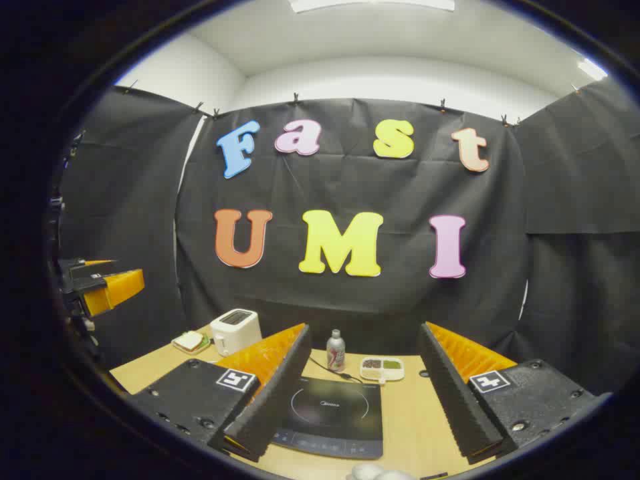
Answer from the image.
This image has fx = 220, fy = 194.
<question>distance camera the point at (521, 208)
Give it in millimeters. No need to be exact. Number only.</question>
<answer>704</answer>
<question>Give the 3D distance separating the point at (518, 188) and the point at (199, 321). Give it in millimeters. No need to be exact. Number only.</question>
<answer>1969</answer>
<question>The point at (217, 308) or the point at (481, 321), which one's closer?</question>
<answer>point at (481, 321)</answer>
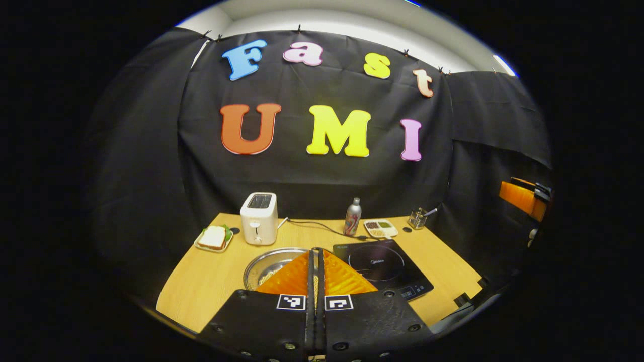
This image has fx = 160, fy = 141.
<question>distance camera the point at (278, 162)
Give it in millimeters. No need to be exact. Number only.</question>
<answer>737</answer>
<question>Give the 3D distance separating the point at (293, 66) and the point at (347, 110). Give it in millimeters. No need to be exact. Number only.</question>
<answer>390</answer>
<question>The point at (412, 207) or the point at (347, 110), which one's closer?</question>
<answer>point at (347, 110)</answer>
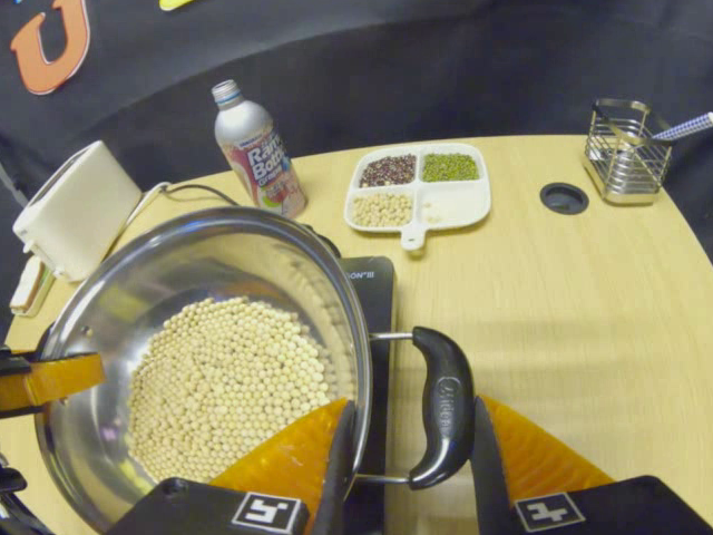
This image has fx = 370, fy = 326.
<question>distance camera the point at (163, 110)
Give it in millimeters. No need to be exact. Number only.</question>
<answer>569</answer>
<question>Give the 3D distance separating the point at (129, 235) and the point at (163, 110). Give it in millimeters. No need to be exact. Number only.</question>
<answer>281</answer>
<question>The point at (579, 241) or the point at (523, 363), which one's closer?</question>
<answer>point at (523, 363)</answer>
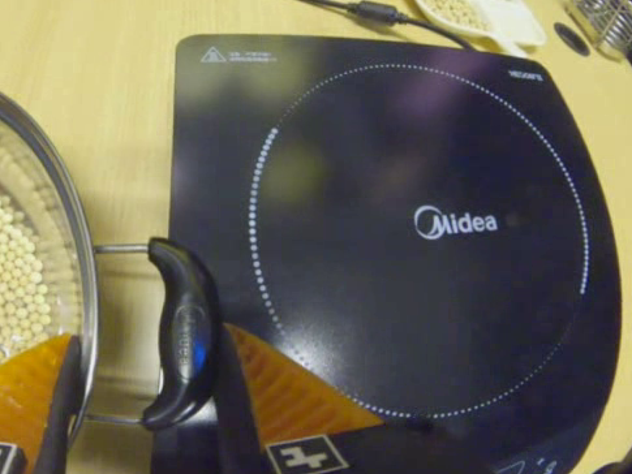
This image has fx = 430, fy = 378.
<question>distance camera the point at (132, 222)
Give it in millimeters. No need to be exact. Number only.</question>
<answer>219</answer>
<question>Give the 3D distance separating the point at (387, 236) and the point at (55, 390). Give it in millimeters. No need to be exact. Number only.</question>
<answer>155</answer>
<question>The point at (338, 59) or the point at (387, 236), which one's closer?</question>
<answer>point at (387, 236)</answer>
